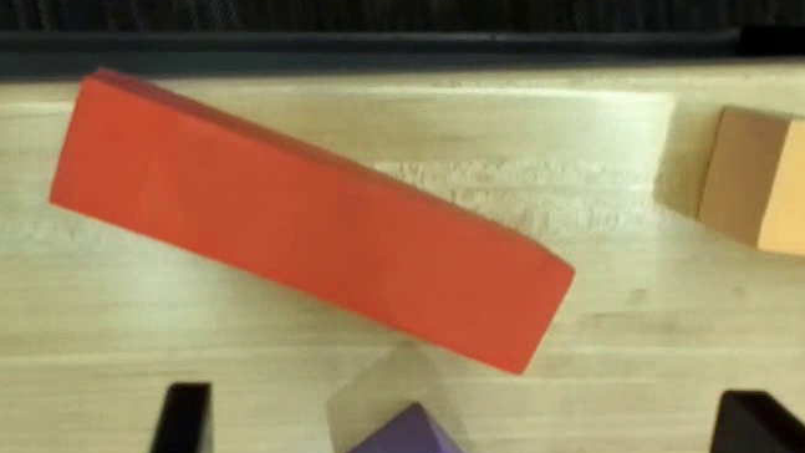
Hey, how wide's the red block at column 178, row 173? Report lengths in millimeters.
39 mm
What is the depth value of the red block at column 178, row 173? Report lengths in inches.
9.8 in
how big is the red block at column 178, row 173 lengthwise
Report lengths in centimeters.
14.8 cm
